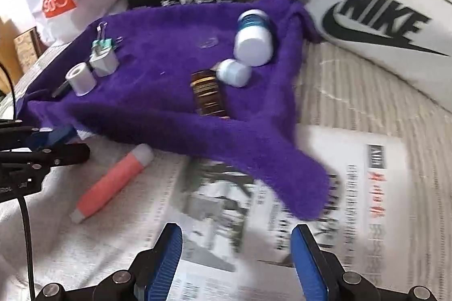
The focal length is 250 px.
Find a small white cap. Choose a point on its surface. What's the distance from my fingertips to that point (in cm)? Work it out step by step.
Where the fingertips would meet: pixel (238, 234), depth ≈ 12.9 cm
Small white cap: pixel (233, 72), depth ≈ 21.1 cm
Forward = object depth − fingertip depth = 21.1 − 12.9 = 8.2 cm
Right of the fingertips ≈ -0.4 cm
Down from the fingertips ≈ -11.9 cm
Total distance = √(forward² + right² + down²) = √(8.2² + (-0.4)² + (-11.9)²) = 14.5 cm
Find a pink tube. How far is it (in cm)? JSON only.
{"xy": [112, 182], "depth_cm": 17.8}
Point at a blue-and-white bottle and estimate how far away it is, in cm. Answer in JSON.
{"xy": [253, 38], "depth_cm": 21.4}
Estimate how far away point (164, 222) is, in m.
0.17
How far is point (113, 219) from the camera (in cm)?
17.2
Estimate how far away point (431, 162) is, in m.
0.17
